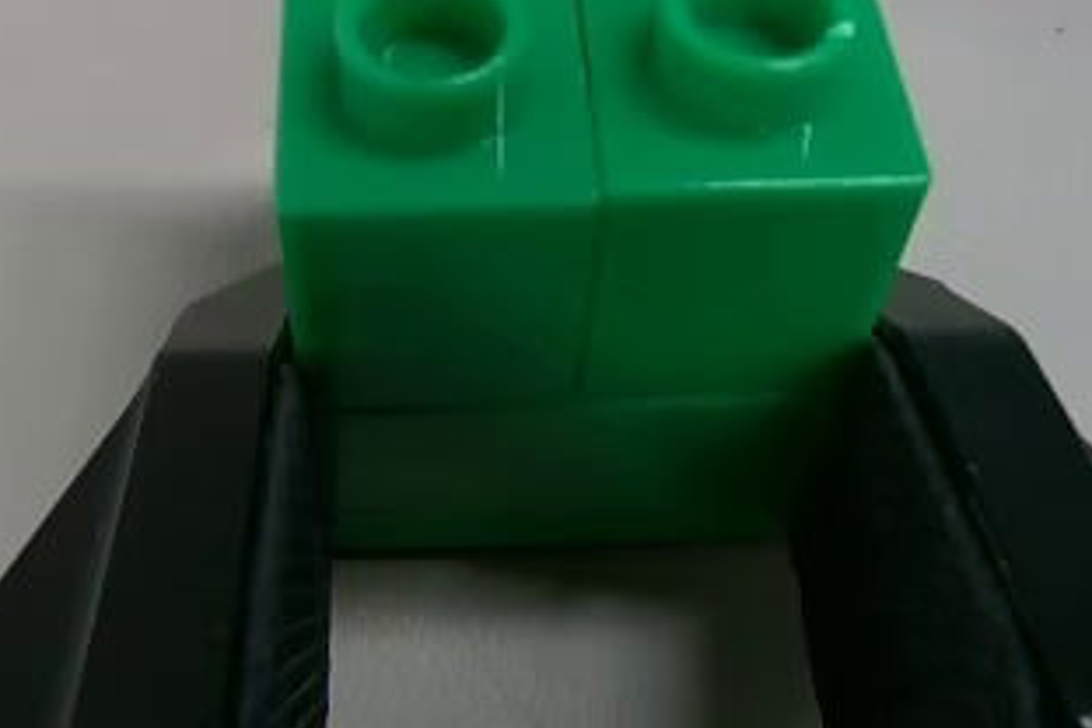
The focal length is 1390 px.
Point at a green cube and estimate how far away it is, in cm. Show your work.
Pixel: (754, 120)
Opposite edges: (593, 79), (894, 65)
Size in pixels = sqrt((894 - 593)^2 + (79 - 65)^2) = 301 px
True size: about 1.7 cm
Distance = focal length * true size / size in pixels = 1390 * 1.7 / 301 = 7.9 cm
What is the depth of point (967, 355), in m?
0.079
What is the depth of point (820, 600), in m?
0.089
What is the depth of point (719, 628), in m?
0.087
